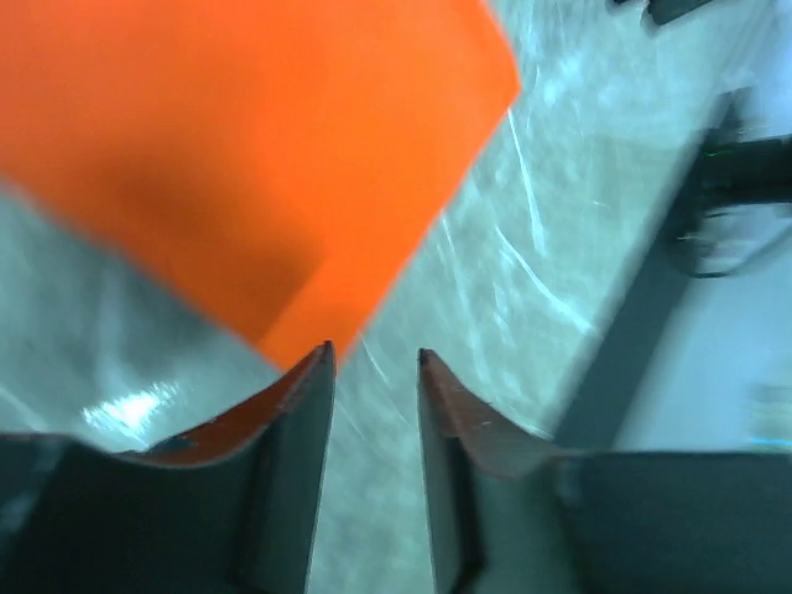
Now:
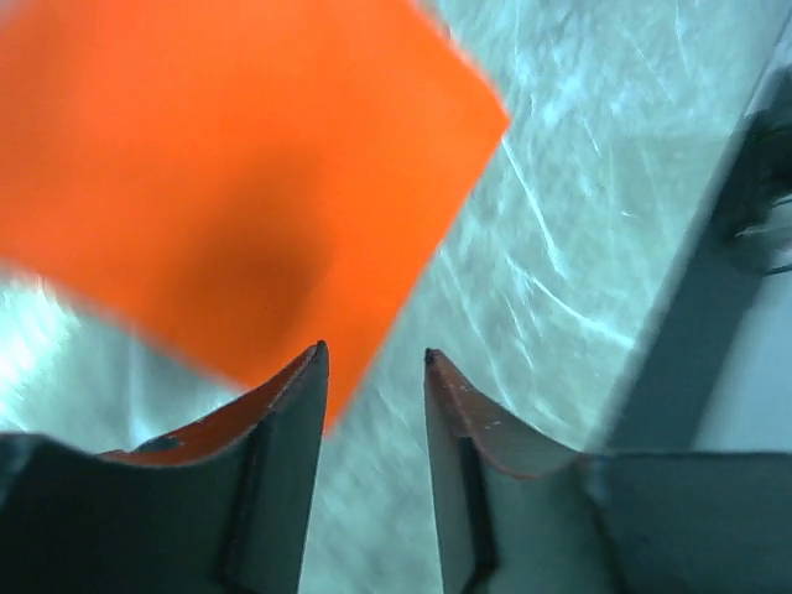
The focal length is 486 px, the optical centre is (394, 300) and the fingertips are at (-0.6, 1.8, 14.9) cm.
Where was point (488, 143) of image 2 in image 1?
[501, 106]
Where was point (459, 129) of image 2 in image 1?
[480, 86]
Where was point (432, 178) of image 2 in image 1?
[450, 133]
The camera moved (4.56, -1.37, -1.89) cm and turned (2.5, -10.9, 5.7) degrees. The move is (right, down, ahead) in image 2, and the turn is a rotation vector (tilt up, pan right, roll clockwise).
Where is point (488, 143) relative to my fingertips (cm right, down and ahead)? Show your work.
In image 1: (501, 106)
Lens distortion: small
With the camera's turn undone = (501, 106) rotated by (-2.5, 10.9, -5.7) degrees = (580, 105)
Disparity in x = 580 - 488 = 92 px
Pixels from centre = 580 - 394 = 186 px
Depth = (focal length × move right - pixels from centre × move ahead) / disparity = (486 × 4.56 - 186 × (-1.89)) / 92 = (2216.16 - (-351.54)) / 92 = 2567.7 / 92 = 27.9 cm
Right of the camera = (x - centre x) × depth / focal length = (488 - 394) × 27.9 / 486 = 5.4 cm
Down from the camera = (y - centre y) × depth / focal length = (143 - 300) × 27.9 / 486 = -9.0 cm
Offset = (right, down, depth) - fingertips = (5.4, -9.0, 27.9) - (-0.6, 1.8, 14.9) = (6.0, -10.8, 13.0) cm
Would the fingertips close on that exact spot? no
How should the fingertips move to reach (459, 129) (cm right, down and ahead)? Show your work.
In image 1: (480, 86)
Lens distortion: small
With the camera's turn undone = (480, 86) rotated by (-2.5, 10.9, -5.7) degrees = (555, 89)
Disparity in x = 555 - 459 = 96 px
Pixels from centre = 555 - 394 = 161 px
Depth = (focal length × move right - pixels from centre × move ahead) / disparity = (486 × 4.56 - 161 × (-1.89)) / 96 = (2216.16 - (-304.29)) / 96 = 2520.45 / 96 = 26.3 cm
Right of the camera = (x - centre x) × depth / focal length = (459 - 394) × 26.3 / 486 = 3.5 cm
Down from the camera = (y - centre y) × depth / focal length = (129 - 300) × 26.3 / 486 = -9.3 cm
Offset = (right, down, depth) - fingertips = (3.5, -9.3, 26.3) - (-0.6, 1.8, 14.9) = (4.1, -11.1, 11.4) cm
Would the fingertips close on that exact spot? no
